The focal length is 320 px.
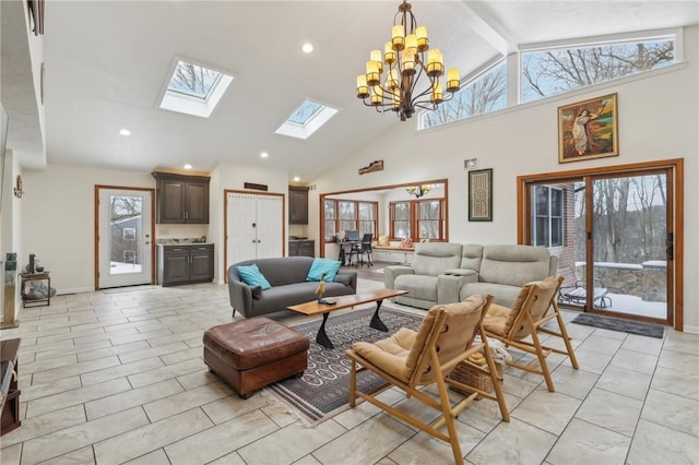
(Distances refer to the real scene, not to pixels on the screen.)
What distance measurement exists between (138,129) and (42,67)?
200 centimetres

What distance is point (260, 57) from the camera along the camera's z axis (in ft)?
14.7

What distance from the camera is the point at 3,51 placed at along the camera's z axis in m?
2.01

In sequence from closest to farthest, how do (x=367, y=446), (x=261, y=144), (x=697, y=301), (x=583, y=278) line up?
1. (x=367, y=446)
2. (x=697, y=301)
3. (x=583, y=278)
4. (x=261, y=144)

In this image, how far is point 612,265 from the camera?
4.50m

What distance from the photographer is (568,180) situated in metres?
4.79

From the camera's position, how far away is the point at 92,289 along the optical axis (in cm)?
634

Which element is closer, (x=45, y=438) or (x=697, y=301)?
(x=45, y=438)

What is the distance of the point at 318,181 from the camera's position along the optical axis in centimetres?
898

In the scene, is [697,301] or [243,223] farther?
[243,223]

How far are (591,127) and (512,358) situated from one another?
3.46 meters

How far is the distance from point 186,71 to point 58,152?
115 inches

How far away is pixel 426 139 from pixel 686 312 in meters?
4.53

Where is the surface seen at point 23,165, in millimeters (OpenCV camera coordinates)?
(-5498, -1133, 5449)

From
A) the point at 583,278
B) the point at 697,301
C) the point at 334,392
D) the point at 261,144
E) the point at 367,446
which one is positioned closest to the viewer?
the point at 367,446

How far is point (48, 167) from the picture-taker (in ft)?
19.5

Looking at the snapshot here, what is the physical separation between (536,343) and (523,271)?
222cm

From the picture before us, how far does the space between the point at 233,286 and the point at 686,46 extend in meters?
6.24

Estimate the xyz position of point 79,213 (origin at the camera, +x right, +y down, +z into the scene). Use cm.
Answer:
(-521, -37, 623)

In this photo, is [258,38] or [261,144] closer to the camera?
[258,38]

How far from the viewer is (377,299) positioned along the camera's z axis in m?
3.75

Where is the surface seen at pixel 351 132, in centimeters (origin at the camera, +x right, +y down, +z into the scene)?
(4, -216, 698)

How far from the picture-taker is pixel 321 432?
1998 mm
